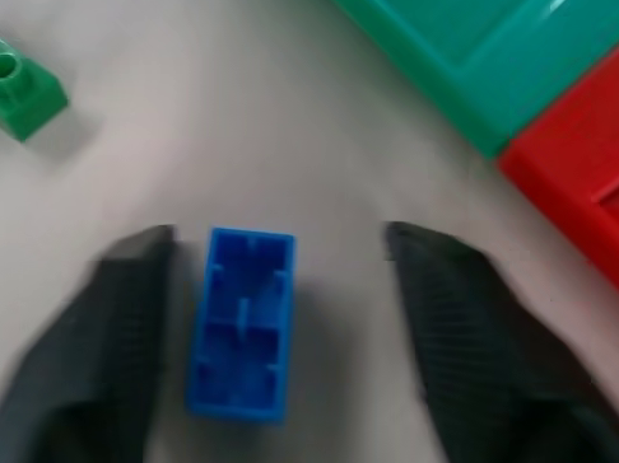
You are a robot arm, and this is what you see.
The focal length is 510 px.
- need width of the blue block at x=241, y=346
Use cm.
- 1.6 centimeters.
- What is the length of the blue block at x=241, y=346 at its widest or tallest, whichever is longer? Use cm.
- 3.2 centimeters.
